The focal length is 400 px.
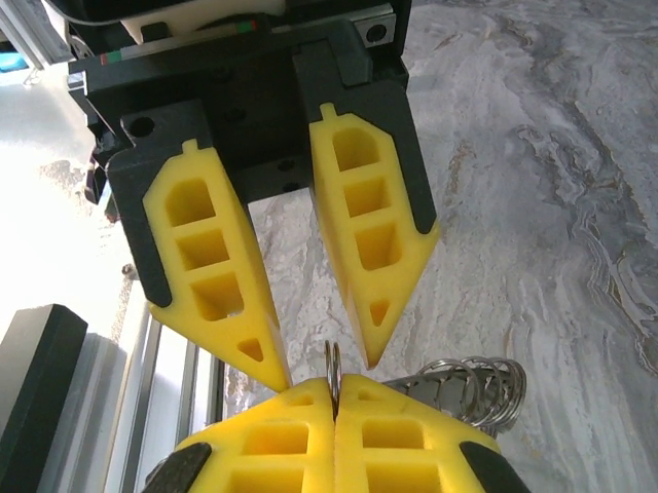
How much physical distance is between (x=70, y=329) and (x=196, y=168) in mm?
234

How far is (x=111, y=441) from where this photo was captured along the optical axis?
24.2 cm

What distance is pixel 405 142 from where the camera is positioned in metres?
0.101

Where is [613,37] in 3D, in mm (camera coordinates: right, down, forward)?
(317, -235, 446)

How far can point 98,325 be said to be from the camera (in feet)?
0.969

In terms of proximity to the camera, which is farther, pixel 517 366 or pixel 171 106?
pixel 517 366

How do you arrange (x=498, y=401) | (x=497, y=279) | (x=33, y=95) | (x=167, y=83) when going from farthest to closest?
1. (x=33, y=95)
2. (x=497, y=279)
3. (x=498, y=401)
4. (x=167, y=83)

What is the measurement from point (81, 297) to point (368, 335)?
30.0cm

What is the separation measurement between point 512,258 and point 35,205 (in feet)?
1.435

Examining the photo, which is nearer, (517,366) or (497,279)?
(517,366)

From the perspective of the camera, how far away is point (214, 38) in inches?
4.17

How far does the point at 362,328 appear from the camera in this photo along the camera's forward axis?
3.80 inches

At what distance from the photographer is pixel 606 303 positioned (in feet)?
0.836

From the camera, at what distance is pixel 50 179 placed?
416 mm

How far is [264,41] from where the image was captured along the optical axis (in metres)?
0.104

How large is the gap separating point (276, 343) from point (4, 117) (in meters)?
0.610

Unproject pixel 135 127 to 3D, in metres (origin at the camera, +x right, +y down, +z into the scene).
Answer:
(-0.051, -0.031, 0.103)

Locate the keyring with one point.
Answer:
[331,362]
